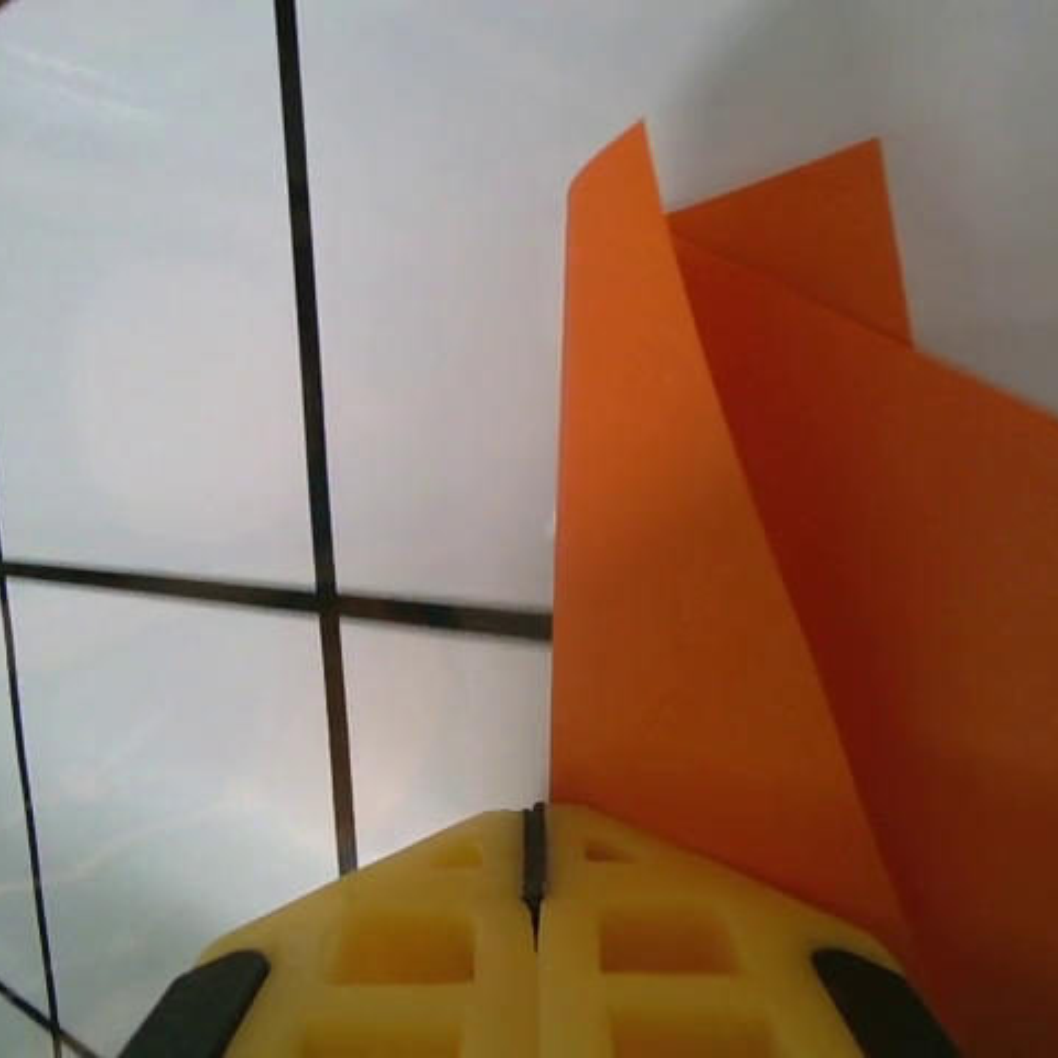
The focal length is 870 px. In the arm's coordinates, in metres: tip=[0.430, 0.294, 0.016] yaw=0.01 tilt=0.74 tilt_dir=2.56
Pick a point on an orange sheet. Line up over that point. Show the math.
Orange sheet: at (1006, 589)
Spot straight below the gripper: (554, 849)
Gap right in the picture ≈ 0.043 m
Gap up in the picture ≈ 0.032 m
Picture right, in the arm's axes = (cos(yaw), sin(yaw)) = (cos(0.01), sin(0.01)) = (1.000, 0.010)
Picture up, in the arm's axes = (-sin(yaw), cos(yaw)) = (-0.010, 1.000)
Move = gap right · picture right + gap up · picture up = 0.043 · (1.000, 0.010) + 0.032 · (-0.010, 1.000) = (0.043, 0.032) m
Goal = tip + move = (0.430, 0.294) + (0.043, 0.032) = (0.473, 0.326) m
Length of the move = √(0.043² + 0.032²) = 0.054 m
Lined up before moving (within 0.02 m)? 0.054 ≥ 0.02, so no
